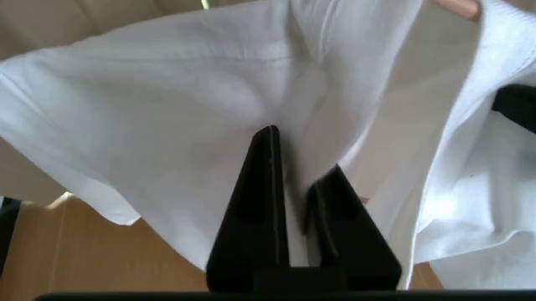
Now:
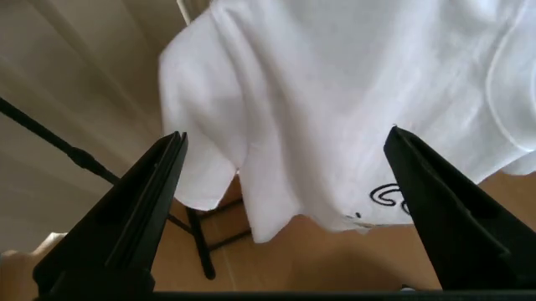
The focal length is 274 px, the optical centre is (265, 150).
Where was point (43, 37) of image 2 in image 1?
[65, 13]
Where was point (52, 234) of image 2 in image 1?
[66, 193]
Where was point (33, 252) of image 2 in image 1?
[48, 206]
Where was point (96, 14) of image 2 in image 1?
out of view
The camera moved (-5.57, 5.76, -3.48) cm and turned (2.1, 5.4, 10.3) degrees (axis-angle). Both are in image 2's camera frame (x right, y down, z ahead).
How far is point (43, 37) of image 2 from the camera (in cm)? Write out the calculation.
Match in image 1: (65, 13)
Lens distortion: small
Corrected for the turn = (65, 13) rotated by (-2.1, -5.4, -10.3) degrees = (4, 57)
Shift in x = 4 - 43 = -39 px
Pixels from centre = 4 - 265 = -261 px
Depth = (focal length × move right - pixels from centre × move ahead) / shift = (274 × (-5.57) - (-261) × (-3.48)) / (-39) = (-1526.18 - 908.28) / (-39) = -2434.46 / (-39) = 62.4 cm
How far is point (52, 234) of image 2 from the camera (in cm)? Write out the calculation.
Match in image 1: (66, 193)
Lens distortion: small
Corrected for the turn = (66, 193) rotated by (-2.1, -5.4, -10.3) degrees = (35, 248)
Shift in x = 35 - 52 = -17 px
Pixels from centre = 35 - 265 = -230 px
Depth = (focal length × move right - pixels from centre × move ahead) / shift = (274 × (-5.57) - (-230) × (-3.48)) / (-17) = (-1526.18 - 800.4) / (-17) = -2326.58 / (-17) = 136.9 cm
